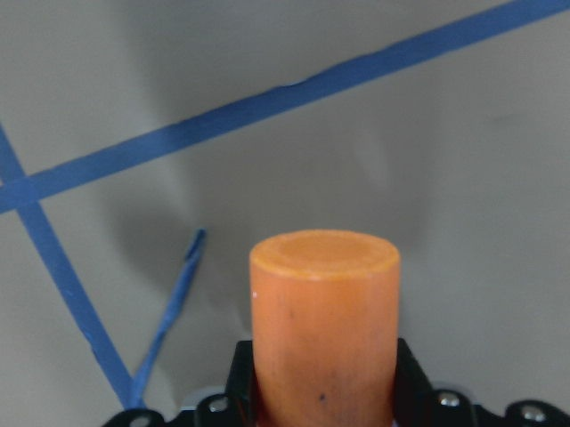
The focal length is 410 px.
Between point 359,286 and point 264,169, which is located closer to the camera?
point 359,286

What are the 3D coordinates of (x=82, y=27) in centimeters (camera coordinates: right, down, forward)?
(-8.5, -7.8, 17.0)

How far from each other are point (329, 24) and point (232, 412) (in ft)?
0.496

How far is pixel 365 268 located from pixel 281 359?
34 millimetres

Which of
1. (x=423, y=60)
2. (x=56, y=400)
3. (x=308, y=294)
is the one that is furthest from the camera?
(x=56, y=400)

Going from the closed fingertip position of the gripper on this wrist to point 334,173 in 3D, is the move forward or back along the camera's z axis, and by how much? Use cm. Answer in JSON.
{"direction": "forward", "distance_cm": 2.9}

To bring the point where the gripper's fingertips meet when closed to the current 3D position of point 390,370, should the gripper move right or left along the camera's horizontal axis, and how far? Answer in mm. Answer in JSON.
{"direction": "right", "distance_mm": 18}

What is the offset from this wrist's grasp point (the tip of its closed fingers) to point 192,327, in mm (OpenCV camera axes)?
(-60, -1, 46)

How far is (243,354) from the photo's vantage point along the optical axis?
14.4 centimetres

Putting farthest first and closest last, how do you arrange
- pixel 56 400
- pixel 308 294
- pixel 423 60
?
pixel 56 400, pixel 423 60, pixel 308 294

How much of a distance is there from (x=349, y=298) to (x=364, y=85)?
10.9cm

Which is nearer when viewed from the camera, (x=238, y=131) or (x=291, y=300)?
(x=291, y=300)

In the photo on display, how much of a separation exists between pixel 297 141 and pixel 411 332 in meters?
0.115

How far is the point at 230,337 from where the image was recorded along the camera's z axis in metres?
0.210

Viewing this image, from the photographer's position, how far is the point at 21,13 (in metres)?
0.167

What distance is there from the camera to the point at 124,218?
0.189 m

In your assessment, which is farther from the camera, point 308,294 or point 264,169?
point 264,169

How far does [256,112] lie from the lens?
7.13 inches

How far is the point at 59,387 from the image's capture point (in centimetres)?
20.9

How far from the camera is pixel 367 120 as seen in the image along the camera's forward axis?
0.184 metres

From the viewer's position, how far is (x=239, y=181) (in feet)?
0.617

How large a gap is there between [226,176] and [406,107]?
0.086 m

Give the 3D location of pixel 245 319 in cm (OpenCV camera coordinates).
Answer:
(-2.1, 5.3, 20.8)

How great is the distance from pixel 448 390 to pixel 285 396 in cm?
4.5

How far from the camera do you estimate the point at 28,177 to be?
0.597 ft

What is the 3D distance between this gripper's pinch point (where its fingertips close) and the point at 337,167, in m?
0.085

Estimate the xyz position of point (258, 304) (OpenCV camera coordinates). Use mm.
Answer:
(-8, 25, 117)
